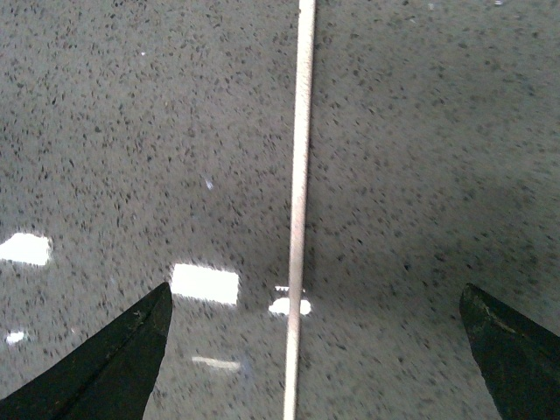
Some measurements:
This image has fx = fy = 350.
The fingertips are 56 mm off the floor.
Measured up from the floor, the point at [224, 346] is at 0 mm.
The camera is 156 mm above the floor.
